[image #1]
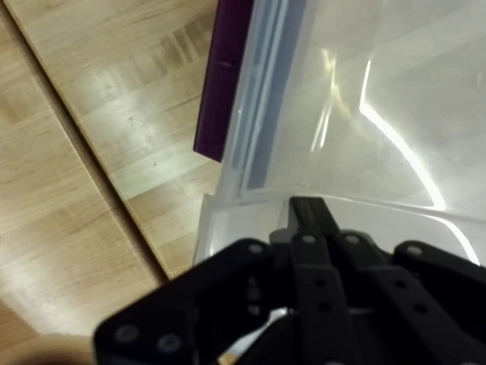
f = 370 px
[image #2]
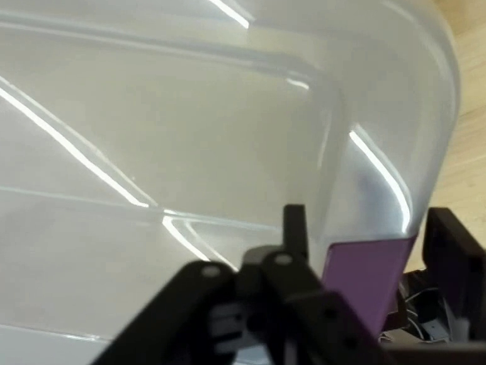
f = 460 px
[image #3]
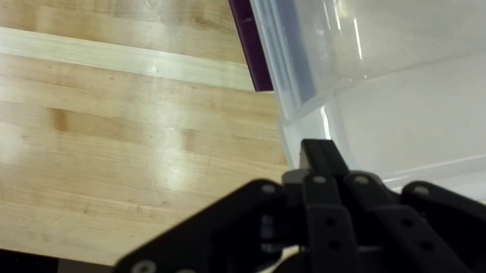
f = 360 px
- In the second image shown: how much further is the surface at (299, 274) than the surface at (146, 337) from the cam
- 2.1 cm
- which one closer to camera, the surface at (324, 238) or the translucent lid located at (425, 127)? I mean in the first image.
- the surface at (324, 238)
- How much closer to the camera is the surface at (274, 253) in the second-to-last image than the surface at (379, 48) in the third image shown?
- 21.4 cm
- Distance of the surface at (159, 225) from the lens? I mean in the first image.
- 33.4 cm
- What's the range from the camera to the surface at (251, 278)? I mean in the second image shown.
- 12.3 cm
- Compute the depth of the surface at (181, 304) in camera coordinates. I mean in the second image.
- 10.5 cm
